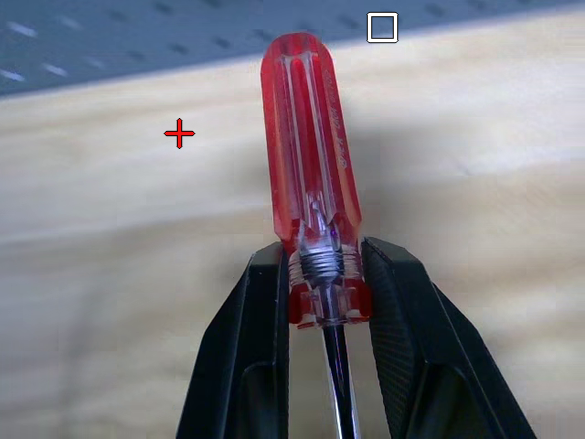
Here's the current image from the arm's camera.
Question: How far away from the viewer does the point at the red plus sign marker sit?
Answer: It's about 202mm away.

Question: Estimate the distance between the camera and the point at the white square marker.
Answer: It's roughly 203mm from the lens.

